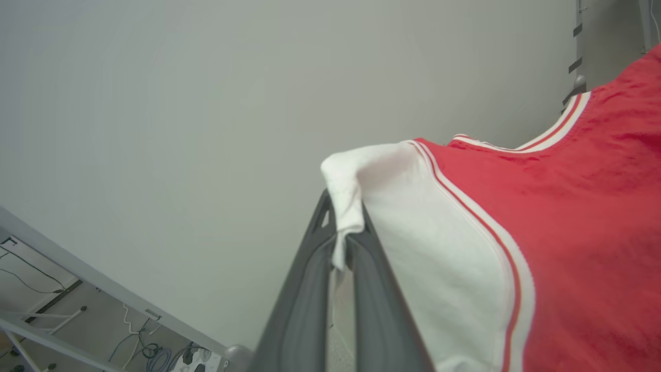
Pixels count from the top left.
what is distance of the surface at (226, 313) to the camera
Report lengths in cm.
Roughly 53.4 cm.
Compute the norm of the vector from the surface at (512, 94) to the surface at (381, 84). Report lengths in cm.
Roughly 38.9 cm.
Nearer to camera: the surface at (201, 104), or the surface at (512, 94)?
The surface at (201, 104).
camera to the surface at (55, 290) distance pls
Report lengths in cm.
Roughly 204.7 cm.
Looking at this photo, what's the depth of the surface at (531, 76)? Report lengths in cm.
Roughly 62.1 cm.
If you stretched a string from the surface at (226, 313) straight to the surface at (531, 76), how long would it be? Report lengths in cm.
Roughly 92.2 cm.
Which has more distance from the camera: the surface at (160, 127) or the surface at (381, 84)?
The surface at (381, 84).
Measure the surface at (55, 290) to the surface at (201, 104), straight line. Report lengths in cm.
Roughly 296.4 cm.
